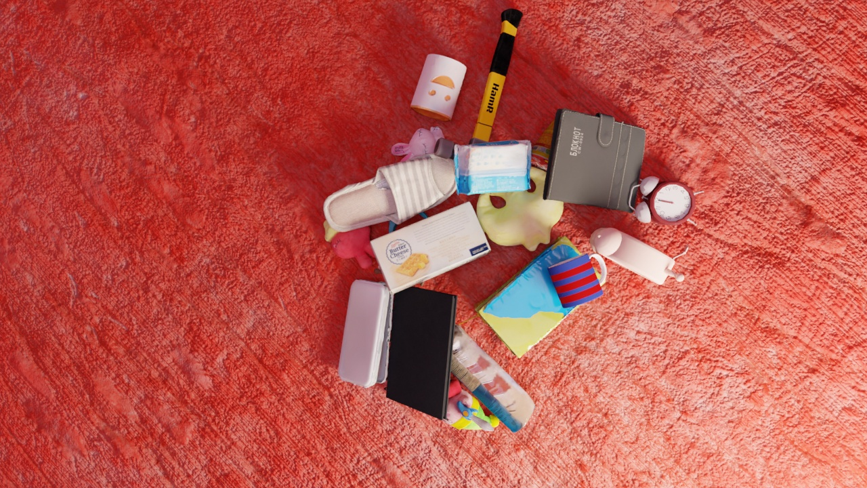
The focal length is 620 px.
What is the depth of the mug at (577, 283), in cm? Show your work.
Edges: (554, 287), (606, 269)
Physical size ≈ 9.8 cm
Apparent size = sqrt((606 - 554)^2 + (287 - 269)^2) = 55 px
Distance = focal length * physical size / apparent size = 620 * 9.8 / 55 = 110.5 cm
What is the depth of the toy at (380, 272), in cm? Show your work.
Edges: (373, 270), (422, 285)
Physical size ≈ 10.2 cm
Apparent size = sqrt((422 - 373)^2 + (285 - 270)^2) = 51 px
Distance = focal length * physical size / apparent size = 620 * 10.2 / 51 = 124.0 cm
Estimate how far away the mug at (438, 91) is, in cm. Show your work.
Edges: (449, 57), (429, 116)
Physical size ≈ 12.0 cm
Apparent size = sqrt((449 - 429)^2 + (116 - 57)^2) = 62 px
Distance = focal length * physical size / apparent size = 620 * 12.0 / 62 = 120.0 cm
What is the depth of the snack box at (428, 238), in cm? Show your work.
Edges: (380, 267), (481, 226)
Physical size ≈ 20.9 cm
Apparent size = sqrt((481 - 380)^2 + (267 - 226)^2) = 109 px
Distance = focal length * physical size / apparent size = 620 * 20.9 / 109 = 118.9 cm
